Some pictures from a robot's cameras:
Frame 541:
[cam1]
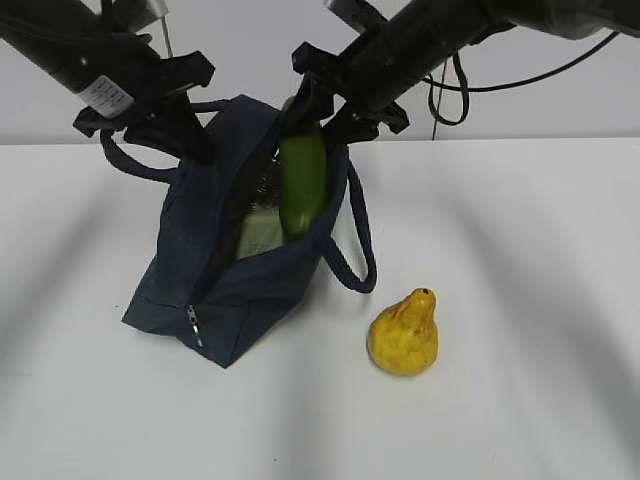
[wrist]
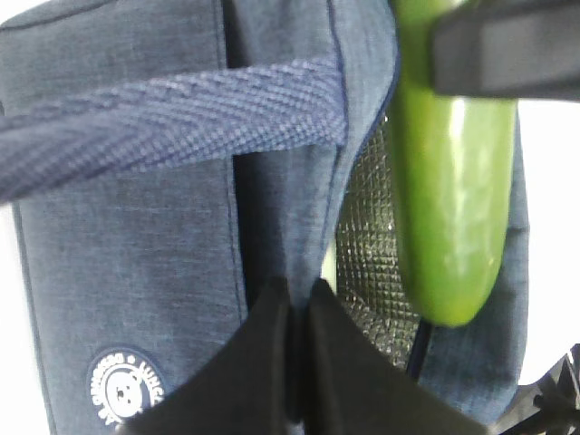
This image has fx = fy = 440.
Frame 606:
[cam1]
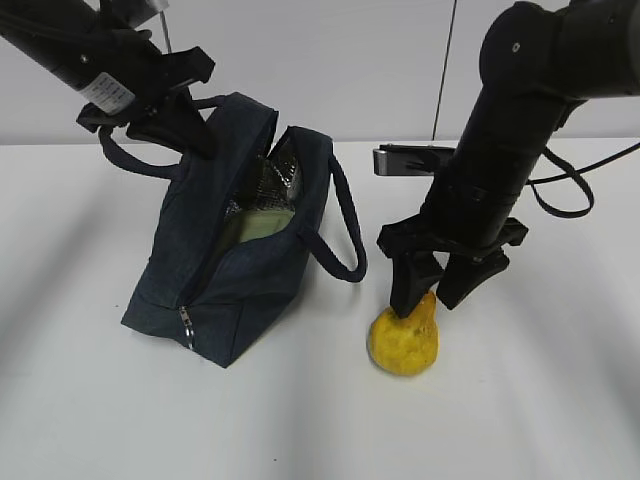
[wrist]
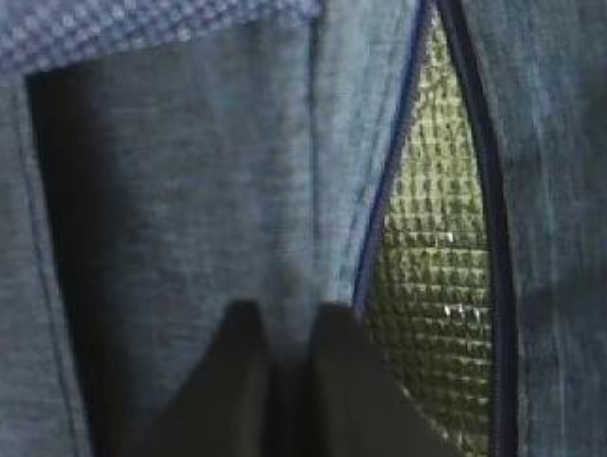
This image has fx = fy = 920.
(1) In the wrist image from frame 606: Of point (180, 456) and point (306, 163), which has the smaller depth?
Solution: point (180, 456)
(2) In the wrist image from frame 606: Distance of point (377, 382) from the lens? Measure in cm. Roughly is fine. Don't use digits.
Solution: ten centimetres
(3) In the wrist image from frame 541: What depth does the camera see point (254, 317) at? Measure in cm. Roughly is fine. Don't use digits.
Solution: nine centimetres
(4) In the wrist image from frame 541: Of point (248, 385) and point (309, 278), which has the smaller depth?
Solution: point (248, 385)
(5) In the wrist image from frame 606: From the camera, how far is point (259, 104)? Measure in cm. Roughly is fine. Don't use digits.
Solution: twelve centimetres
